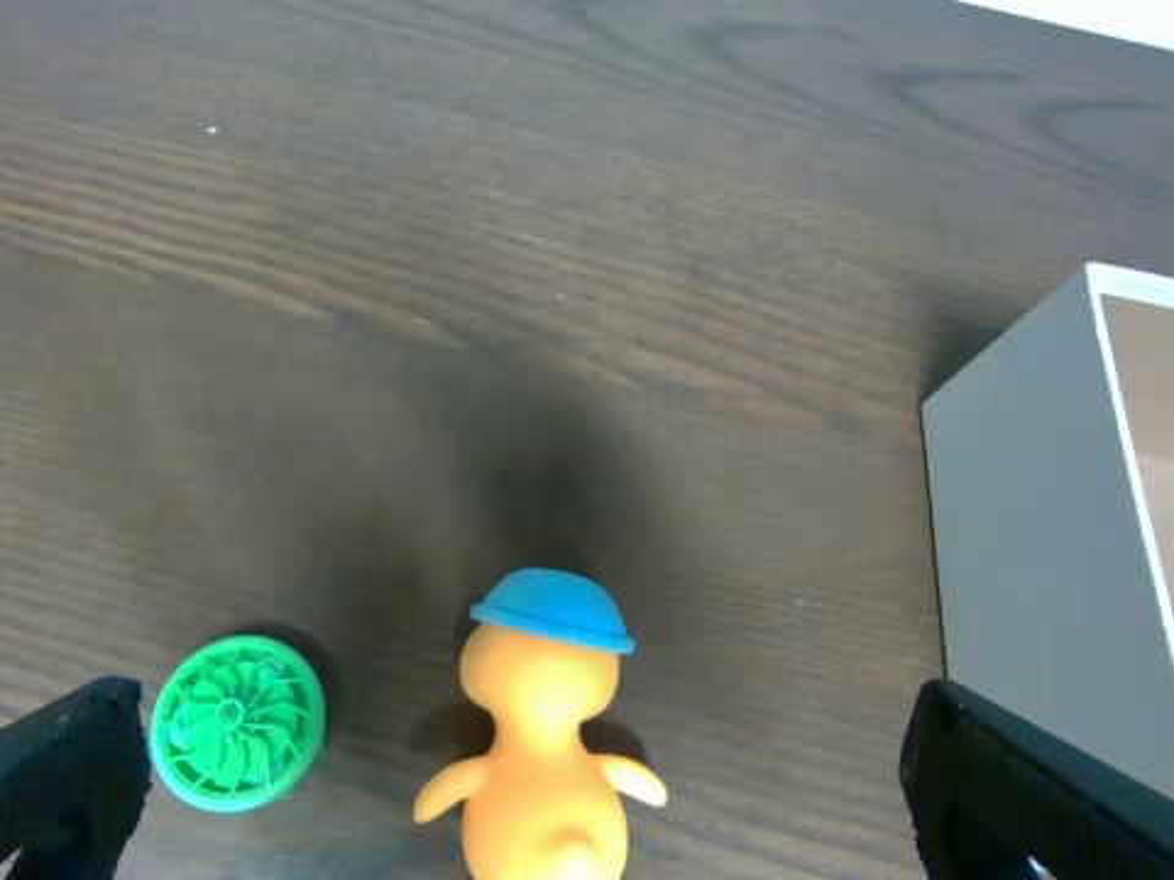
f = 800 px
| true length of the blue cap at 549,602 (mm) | 43 |
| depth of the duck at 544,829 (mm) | 219 |
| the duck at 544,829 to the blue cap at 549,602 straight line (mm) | 65 |
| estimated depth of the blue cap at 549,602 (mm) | 250 |
